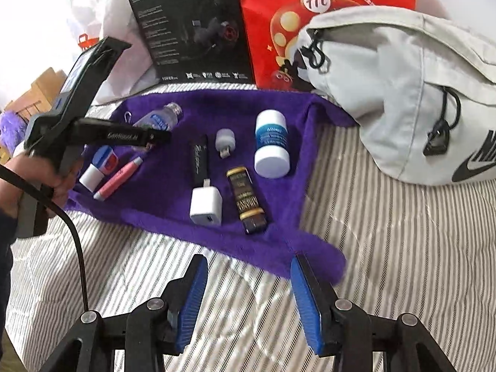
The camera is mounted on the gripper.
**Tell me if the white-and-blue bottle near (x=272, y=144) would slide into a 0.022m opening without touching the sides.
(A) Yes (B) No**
B

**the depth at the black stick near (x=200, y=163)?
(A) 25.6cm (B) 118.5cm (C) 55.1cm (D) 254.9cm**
A

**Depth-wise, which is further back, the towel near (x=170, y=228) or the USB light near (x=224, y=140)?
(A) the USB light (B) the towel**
A

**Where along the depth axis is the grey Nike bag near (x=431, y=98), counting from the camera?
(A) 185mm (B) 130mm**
B

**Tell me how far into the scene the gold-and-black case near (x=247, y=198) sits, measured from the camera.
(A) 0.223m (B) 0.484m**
A

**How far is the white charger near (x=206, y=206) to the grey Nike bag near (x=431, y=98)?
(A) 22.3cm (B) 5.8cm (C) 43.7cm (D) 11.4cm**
A

